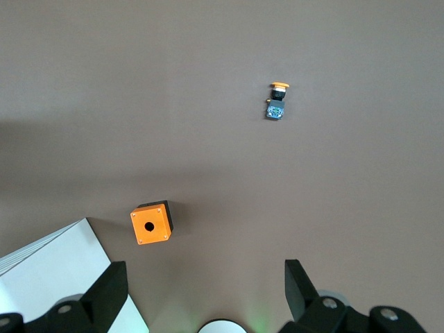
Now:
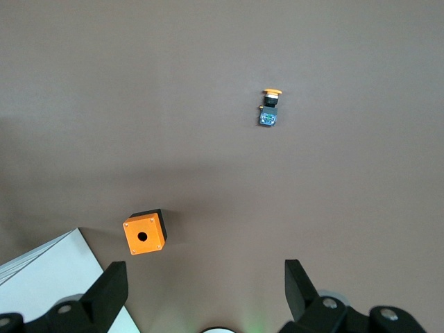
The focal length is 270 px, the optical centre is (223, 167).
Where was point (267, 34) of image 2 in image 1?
[275, 28]
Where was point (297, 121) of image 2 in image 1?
[304, 115]
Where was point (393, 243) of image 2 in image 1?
[398, 238]
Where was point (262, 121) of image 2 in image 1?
[269, 114]
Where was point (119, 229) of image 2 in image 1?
[126, 220]
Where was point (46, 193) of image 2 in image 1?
[56, 183]
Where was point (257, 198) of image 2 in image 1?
[262, 191]
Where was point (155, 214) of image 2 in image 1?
[162, 205]
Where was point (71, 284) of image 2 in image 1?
[78, 271]
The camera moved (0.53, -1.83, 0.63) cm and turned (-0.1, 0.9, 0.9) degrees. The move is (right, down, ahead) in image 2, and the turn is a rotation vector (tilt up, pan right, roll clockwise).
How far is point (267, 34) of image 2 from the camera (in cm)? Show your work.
In image 1: (275, 28)
Lens distortion: small
With the camera's turn undone = (275, 28) rotated by (0.1, -0.9, -0.9) degrees = (268, 27)
Disparity in y = 27 - 34 = -7 px, too small to triangulate
Depth ≈ 57.6 cm
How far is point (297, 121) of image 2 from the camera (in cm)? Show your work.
In image 1: (304, 115)
Lens distortion: small
With the camera's turn undone = (304, 115) rotated by (0.1, -0.9, -0.9) degrees = (299, 114)
Disparity in y = 114 - 121 = -7 px, too small to triangulate
Depth ≈ 60.9 cm
